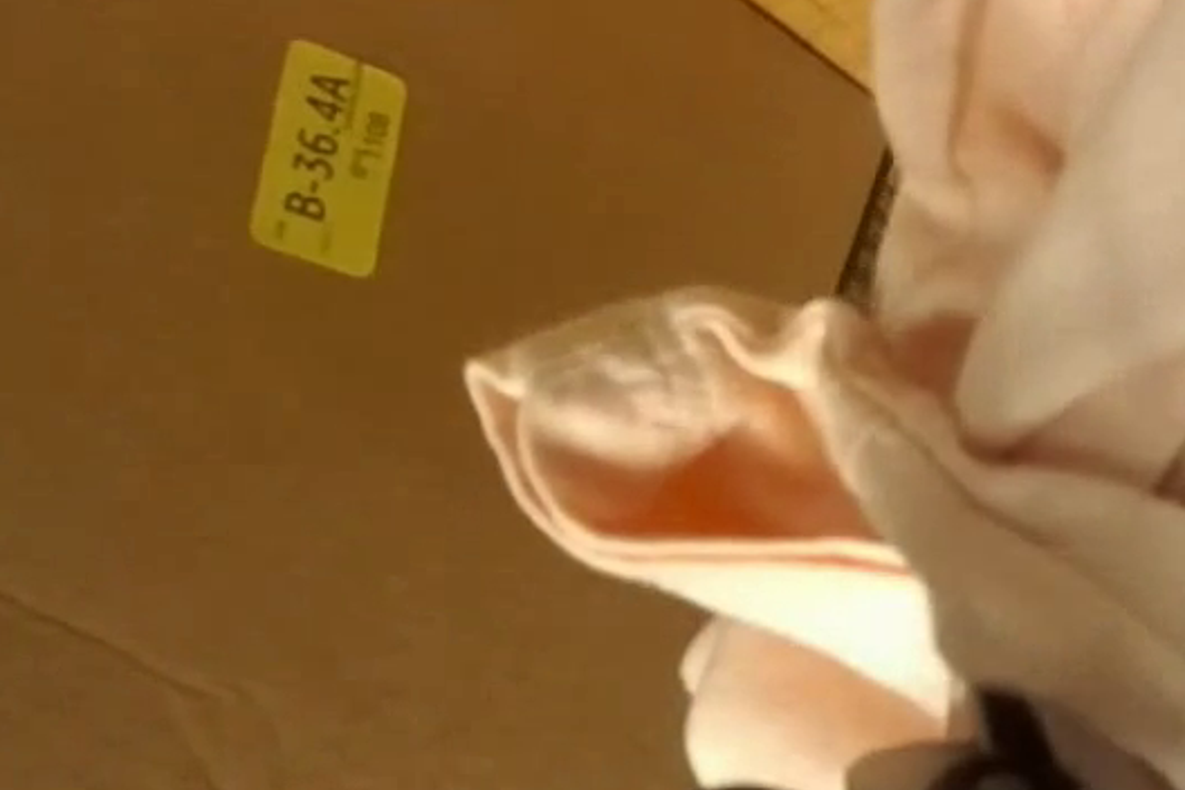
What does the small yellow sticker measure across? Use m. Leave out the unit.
0.028
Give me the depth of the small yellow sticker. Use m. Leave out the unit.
0.342
